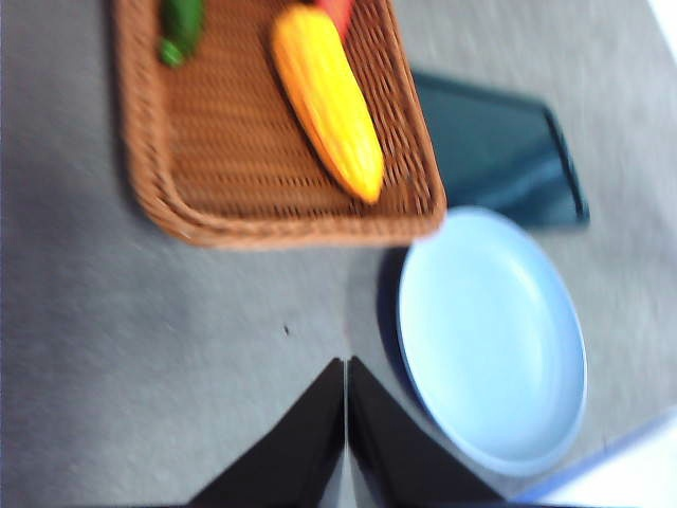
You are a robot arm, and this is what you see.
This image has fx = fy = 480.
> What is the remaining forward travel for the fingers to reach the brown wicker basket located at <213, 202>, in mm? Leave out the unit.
183
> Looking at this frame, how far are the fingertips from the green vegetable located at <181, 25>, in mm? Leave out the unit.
256
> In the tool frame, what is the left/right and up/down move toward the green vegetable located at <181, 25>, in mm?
left 100 / up 98
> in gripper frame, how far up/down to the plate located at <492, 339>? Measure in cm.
down 13.5
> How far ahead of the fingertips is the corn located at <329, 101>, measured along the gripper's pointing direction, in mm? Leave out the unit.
231
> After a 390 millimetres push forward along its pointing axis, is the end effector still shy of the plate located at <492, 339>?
No.
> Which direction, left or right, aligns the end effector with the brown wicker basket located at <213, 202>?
left
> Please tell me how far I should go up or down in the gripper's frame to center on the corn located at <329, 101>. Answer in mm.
up 55
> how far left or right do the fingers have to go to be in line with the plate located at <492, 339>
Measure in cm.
right 12.0
